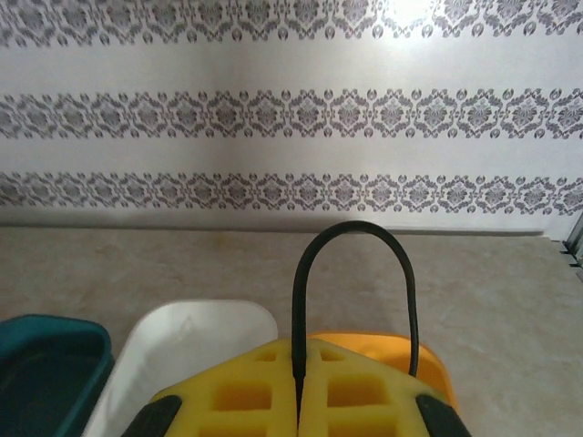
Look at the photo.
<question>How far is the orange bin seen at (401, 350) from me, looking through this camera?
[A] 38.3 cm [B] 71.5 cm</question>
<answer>A</answer>
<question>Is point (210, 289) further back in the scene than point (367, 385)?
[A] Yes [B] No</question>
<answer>A</answer>
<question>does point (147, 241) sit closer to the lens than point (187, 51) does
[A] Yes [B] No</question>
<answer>B</answer>
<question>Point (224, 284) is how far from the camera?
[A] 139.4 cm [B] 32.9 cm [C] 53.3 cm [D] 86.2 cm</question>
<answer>C</answer>
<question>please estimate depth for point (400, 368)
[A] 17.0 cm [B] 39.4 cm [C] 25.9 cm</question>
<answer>B</answer>
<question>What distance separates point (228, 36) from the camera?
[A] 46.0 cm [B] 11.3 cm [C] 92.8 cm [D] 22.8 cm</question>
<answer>A</answer>
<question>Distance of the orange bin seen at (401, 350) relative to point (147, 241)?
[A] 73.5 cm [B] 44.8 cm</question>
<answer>B</answer>
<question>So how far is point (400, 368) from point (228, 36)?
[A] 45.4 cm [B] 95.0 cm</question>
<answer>A</answer>
